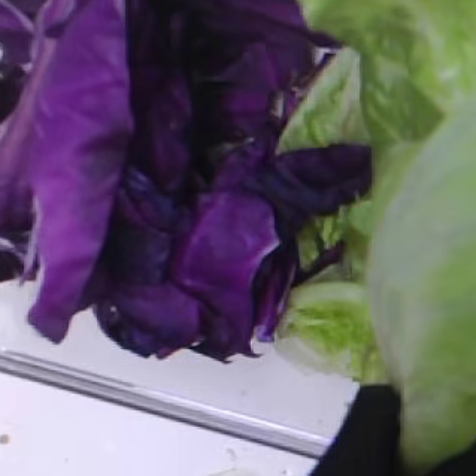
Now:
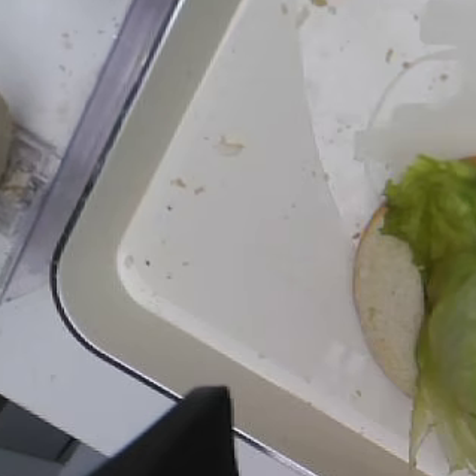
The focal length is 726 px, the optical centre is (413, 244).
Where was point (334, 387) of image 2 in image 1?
out of view
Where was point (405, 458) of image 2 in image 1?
out of view
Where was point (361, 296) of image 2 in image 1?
out of view
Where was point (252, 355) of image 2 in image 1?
out of view
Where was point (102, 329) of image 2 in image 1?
out of view
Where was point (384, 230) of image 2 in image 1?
out of view
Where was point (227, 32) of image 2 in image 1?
out of view
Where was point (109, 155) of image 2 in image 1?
out of view
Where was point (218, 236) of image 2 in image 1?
out of view
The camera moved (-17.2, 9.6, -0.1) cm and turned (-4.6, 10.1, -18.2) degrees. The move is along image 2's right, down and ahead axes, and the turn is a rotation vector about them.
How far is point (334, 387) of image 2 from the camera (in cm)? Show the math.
Same point in image 1: out of view, so can't triangulate
Estimated depth ≈ 27.3 cm
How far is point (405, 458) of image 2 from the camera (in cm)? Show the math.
Same point in image 1: out of view, so can't triangulate
Estimated depth ≈ 28.1 cm
